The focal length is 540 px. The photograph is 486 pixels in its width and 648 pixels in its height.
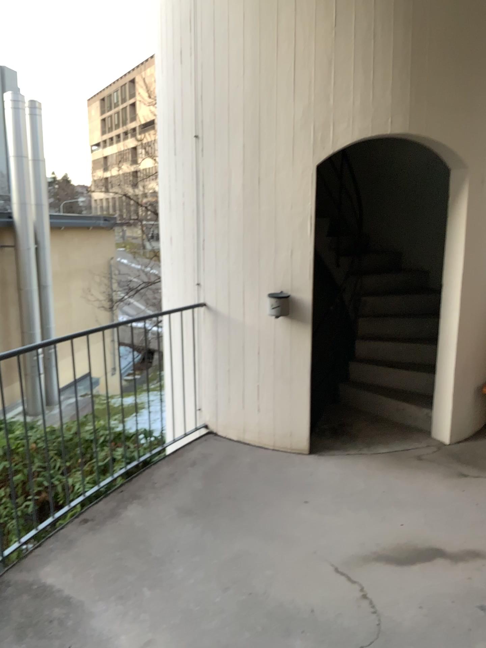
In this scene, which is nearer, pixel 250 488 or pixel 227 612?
pixel 227 612

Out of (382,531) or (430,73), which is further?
(430,73)

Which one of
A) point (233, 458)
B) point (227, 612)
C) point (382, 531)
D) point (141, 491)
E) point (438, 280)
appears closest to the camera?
point (227, 612)

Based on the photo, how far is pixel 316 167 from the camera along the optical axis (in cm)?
432

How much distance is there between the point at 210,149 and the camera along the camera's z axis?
3852 millimetres

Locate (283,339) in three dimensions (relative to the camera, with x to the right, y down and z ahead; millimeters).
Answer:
(289, 155, 3775)

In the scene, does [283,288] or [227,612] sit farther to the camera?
[283,288]

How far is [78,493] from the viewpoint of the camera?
308 centimetres

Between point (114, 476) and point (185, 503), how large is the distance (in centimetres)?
49

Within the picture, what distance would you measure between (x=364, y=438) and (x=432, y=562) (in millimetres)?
1528

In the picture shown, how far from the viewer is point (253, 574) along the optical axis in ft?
8.25

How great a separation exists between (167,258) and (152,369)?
3.58 feet

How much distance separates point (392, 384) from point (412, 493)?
1.57 m

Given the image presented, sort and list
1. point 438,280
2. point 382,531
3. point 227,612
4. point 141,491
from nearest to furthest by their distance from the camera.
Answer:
point 227,612
point 382,531
point 141,491
point 438,280

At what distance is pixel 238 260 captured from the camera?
3.84 metres

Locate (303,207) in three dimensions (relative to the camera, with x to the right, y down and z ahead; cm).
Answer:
(41, -72, 357)

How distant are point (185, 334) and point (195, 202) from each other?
1049 millimetres

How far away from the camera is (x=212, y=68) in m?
3.75

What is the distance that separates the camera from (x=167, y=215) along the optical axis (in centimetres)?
423

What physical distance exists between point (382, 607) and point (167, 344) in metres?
2.60

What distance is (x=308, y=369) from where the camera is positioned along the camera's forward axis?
4.75 metres

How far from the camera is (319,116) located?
347cm

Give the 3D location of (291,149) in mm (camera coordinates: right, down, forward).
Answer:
(321, -1096, 3545)
